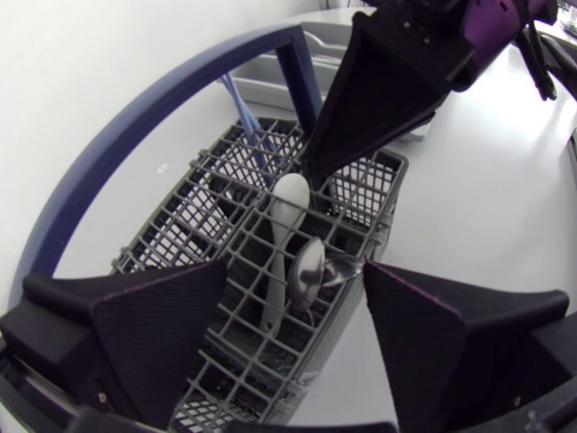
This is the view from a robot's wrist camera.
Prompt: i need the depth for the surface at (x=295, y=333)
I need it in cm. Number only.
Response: 13.0

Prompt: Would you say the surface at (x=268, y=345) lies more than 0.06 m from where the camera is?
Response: yes

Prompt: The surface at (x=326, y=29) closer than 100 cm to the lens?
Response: yes

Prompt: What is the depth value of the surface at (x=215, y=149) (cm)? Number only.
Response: 21.0

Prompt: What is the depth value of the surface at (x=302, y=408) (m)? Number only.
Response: 0.198

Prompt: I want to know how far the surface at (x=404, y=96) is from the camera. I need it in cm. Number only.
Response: 10.0

